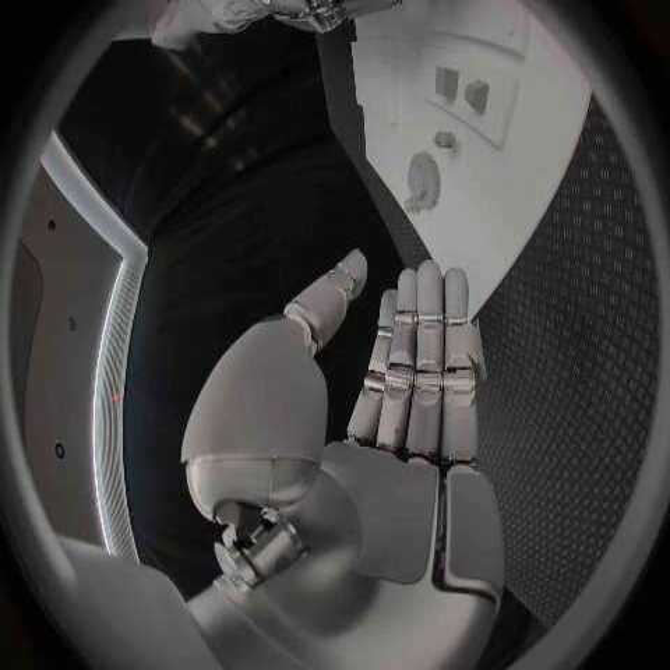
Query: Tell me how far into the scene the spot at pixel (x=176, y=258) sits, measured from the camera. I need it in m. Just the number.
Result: 1.074
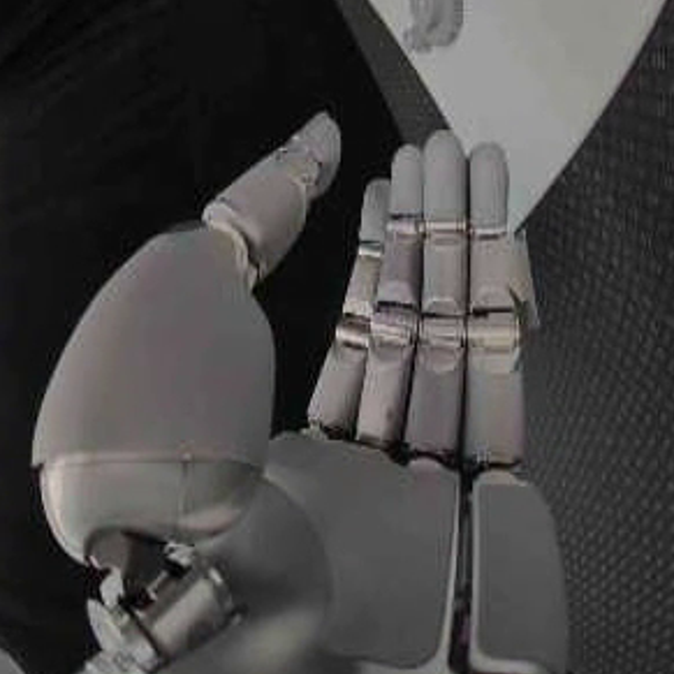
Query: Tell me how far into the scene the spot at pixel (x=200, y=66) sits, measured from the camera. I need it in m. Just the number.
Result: 0.767
